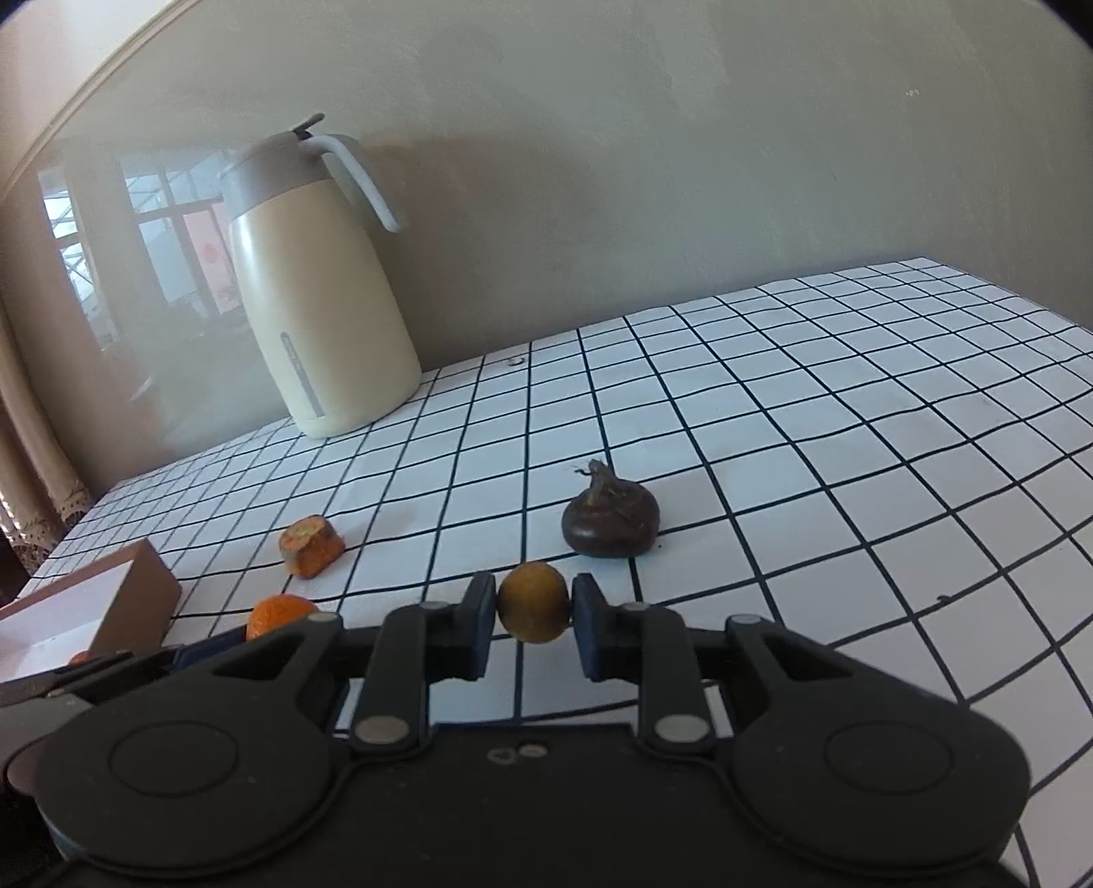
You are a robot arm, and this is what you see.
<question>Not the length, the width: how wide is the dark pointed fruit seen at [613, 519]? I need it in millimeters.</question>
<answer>37 mm</answer>
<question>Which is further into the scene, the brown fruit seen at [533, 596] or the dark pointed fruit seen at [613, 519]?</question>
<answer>The dark pointed fruit</answer>
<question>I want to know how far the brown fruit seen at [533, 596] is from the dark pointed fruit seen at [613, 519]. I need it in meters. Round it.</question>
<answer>0.07 m</answer>
